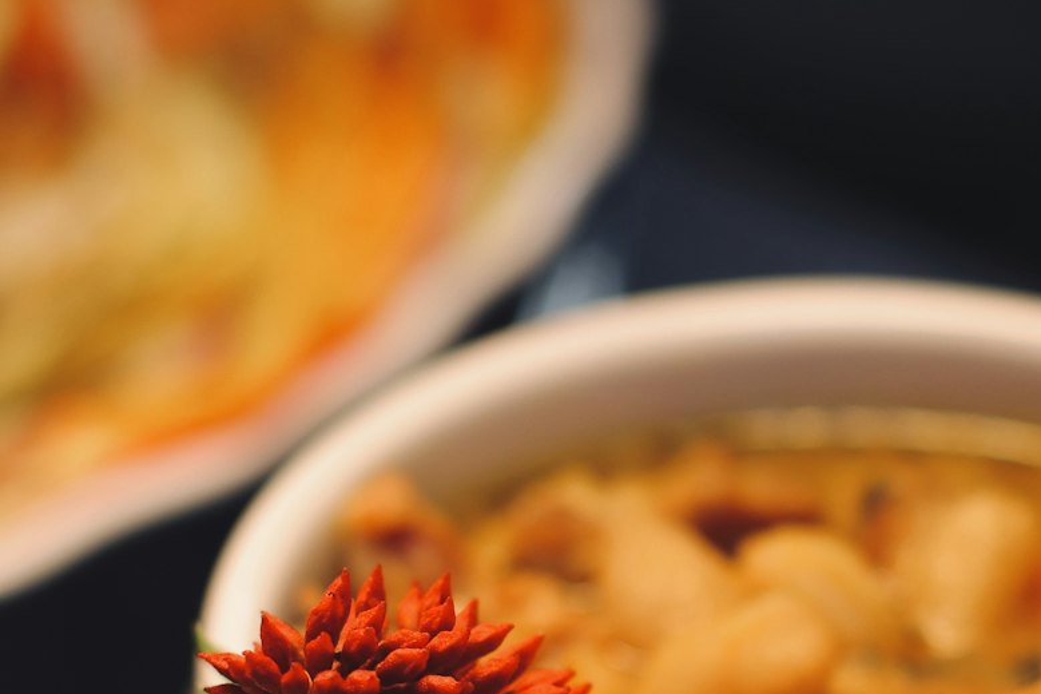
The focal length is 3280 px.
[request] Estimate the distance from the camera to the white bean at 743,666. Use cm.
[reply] 30.0
